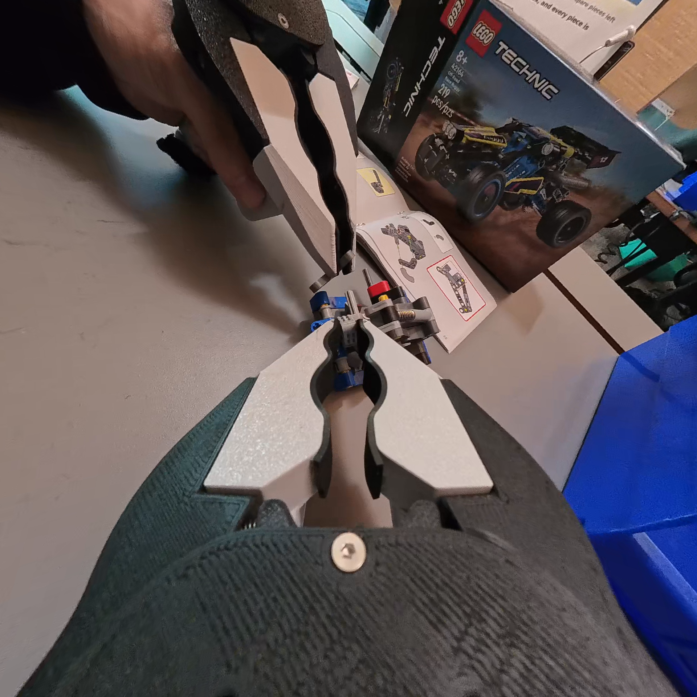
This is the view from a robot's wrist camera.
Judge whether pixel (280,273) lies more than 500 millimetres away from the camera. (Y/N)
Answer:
N
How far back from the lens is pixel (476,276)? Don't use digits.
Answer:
three hundred four millimetres
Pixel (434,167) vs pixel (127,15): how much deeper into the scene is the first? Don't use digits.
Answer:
one hundred sixty-three millimetres
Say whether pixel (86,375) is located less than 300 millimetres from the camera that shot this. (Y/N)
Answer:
Y
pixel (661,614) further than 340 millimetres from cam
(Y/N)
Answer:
N
